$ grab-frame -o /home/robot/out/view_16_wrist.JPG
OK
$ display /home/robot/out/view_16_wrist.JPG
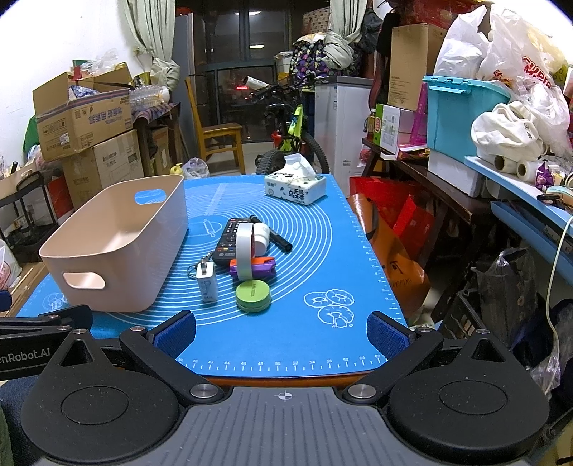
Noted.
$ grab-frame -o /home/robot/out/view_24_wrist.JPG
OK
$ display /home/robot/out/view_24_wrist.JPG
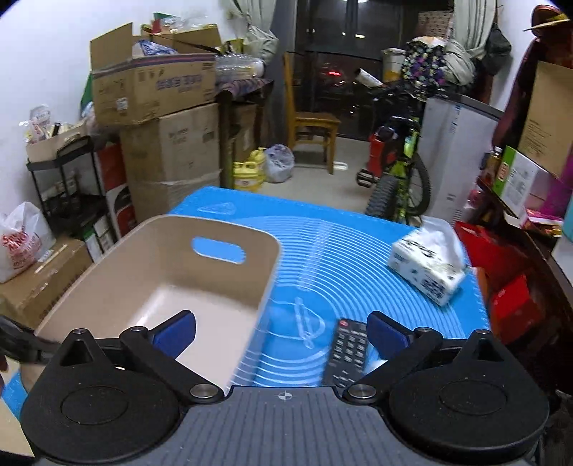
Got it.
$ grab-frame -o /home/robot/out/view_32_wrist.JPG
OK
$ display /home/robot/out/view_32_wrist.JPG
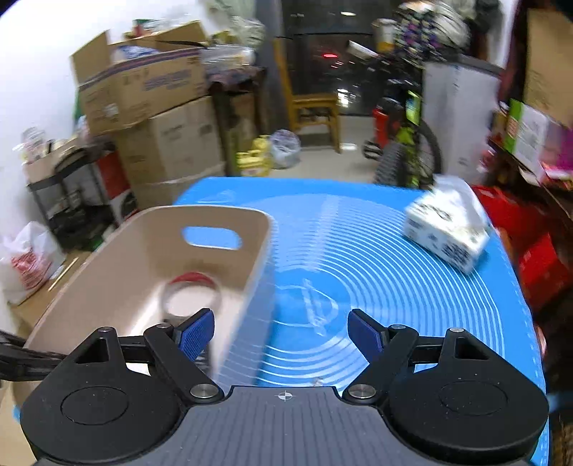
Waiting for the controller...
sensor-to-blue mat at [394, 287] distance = 13.1 in
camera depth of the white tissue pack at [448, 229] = 13.1 in
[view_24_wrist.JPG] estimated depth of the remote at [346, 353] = 11.9 in
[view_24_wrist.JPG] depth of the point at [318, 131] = 86.4 in
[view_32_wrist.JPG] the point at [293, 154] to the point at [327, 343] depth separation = 56.5 in
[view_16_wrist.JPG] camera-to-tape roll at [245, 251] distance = 14.1 in
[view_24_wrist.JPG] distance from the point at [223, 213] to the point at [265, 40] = 59.3 in
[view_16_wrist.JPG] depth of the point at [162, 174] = 66.2 in
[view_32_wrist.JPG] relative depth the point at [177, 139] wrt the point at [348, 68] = -59.4 in
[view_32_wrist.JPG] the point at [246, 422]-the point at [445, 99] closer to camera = the point at [246, 422]
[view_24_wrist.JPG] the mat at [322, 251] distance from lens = 19.4 in
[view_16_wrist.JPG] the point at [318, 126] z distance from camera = 74.0 in
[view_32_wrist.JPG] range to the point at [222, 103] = 43.1 in
